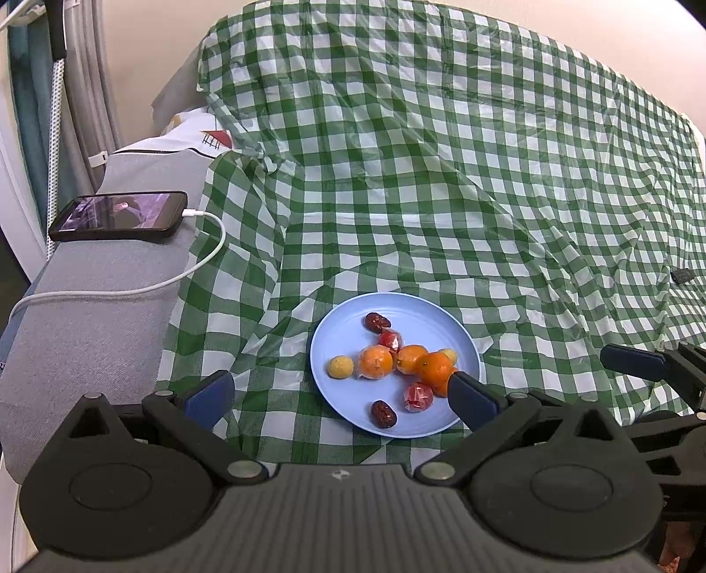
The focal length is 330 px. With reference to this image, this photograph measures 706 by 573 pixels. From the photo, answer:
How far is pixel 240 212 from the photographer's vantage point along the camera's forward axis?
0.43 metres

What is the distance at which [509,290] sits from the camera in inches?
18.92

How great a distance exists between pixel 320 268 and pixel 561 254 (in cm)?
47.2

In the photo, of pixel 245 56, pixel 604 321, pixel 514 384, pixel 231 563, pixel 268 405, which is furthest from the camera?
pixel 245 56

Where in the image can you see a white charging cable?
(185, 273)

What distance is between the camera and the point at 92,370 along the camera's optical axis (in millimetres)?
181

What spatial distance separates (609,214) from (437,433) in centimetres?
67.9

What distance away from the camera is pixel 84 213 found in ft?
0.88

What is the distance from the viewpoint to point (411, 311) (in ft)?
1.39

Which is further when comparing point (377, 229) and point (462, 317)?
point (377, 229)

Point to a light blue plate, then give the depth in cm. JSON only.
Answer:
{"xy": [424, 326], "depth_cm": 40.9}

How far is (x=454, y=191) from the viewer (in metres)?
0.56

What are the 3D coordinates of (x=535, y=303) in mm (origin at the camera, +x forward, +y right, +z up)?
(458, 306, -14)

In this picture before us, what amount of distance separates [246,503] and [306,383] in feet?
0.99

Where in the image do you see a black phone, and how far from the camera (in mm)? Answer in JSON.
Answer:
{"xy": [119, 216], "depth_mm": 274}

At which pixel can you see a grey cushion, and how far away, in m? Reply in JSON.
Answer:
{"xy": [88, 317], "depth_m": 0.203}

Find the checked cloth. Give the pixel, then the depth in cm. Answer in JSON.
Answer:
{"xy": [486, 176], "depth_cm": 58.7}

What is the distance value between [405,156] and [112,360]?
562 millimetres

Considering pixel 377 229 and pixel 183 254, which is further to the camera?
pixel 377 229

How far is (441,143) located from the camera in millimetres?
563

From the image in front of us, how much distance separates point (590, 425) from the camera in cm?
6.9

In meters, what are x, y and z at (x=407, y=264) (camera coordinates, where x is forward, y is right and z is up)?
(0.503, 0.099, 0.046)
